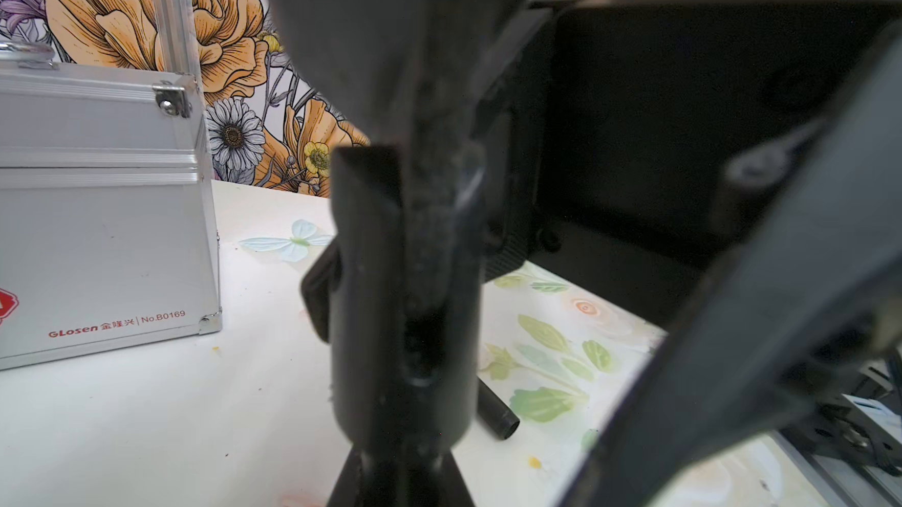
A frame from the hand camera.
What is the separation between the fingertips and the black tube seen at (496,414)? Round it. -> The black tube seen at (496,414) is 14 cm away.
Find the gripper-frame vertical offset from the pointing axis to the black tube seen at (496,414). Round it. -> In the gripper's frame, the vertical correction needed to align with the black tube seen at (496,414) is 9 cm down.
